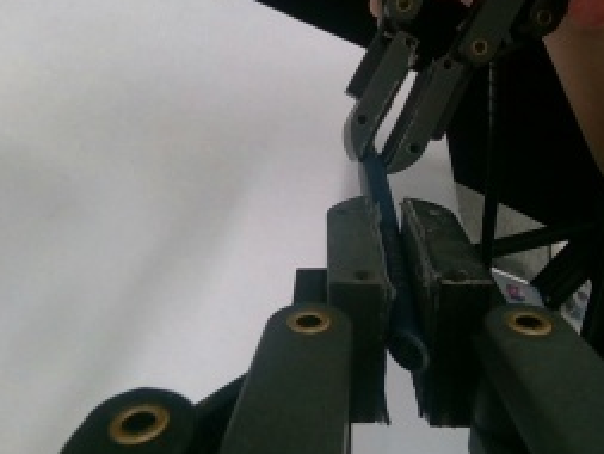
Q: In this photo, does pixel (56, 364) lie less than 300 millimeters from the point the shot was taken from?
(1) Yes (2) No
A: (1)
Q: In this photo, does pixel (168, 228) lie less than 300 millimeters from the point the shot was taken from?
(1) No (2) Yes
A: (2)
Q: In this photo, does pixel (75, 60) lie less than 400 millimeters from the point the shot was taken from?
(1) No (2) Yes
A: (2)
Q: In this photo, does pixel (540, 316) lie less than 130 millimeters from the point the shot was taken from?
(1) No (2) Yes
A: (2)
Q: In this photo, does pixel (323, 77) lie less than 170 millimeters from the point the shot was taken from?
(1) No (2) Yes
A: (1)
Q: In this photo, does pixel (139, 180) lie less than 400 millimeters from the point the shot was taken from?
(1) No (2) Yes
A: (2)
